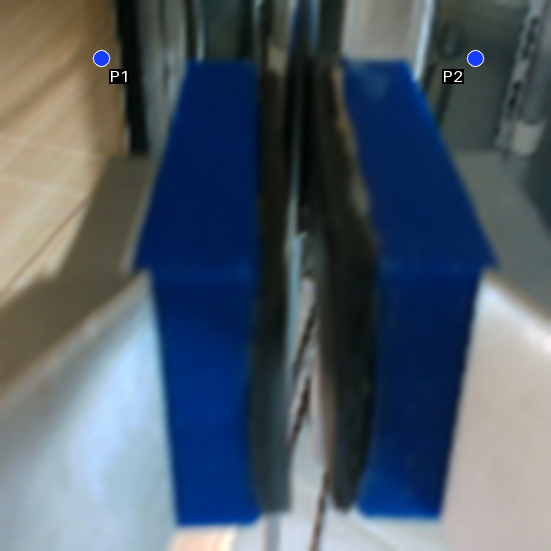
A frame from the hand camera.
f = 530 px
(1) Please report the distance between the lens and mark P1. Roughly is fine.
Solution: 0.22 m
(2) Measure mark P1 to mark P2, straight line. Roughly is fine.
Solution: 0.23 m
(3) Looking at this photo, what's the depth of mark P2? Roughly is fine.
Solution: 0.34 m
